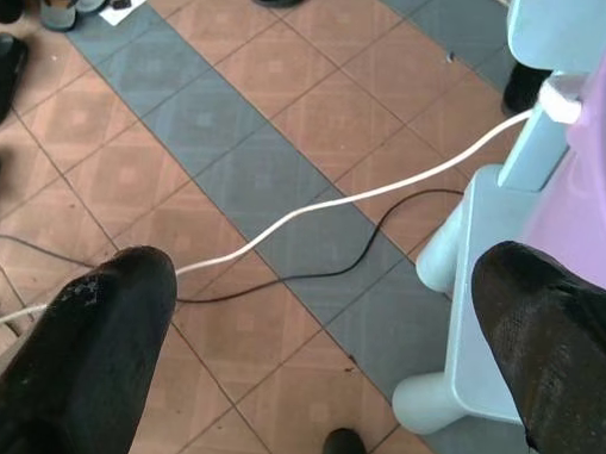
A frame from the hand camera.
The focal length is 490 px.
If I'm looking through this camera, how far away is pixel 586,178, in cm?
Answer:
23.9cm
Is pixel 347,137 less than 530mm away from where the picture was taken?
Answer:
no
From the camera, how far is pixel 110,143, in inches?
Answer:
38.8in
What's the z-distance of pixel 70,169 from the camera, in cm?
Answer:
97.2cm
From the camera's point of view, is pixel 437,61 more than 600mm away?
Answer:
yes
